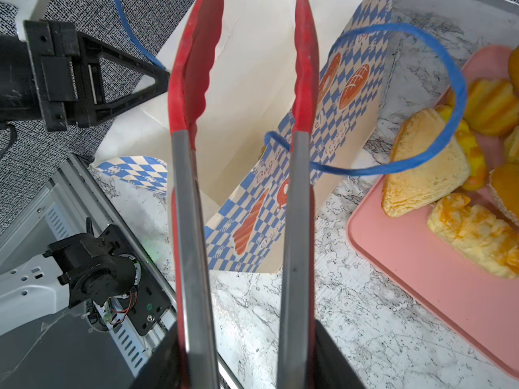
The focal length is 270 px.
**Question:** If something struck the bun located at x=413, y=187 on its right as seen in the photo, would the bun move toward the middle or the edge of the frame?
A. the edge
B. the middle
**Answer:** B

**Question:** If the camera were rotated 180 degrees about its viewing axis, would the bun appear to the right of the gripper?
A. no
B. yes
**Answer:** A

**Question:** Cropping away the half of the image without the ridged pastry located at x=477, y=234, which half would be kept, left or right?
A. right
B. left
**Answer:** A

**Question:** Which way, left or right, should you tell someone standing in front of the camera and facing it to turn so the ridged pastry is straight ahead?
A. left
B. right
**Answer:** A

